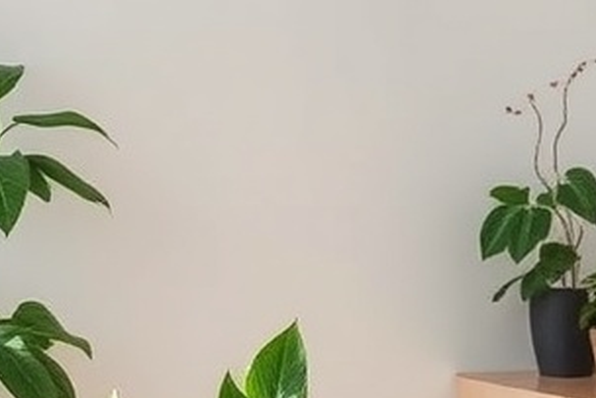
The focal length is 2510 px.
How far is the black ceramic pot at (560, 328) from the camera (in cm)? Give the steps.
Edges: (555, 287), (565, 380)
True span ≈ 18.2 cm
Span in pixels = √((565 − 555)² + (380 − 287)²) = 94 px
Depth = focal length × true span / span in pixels = 2510 × 18.2 / 94 = 486.0 cm
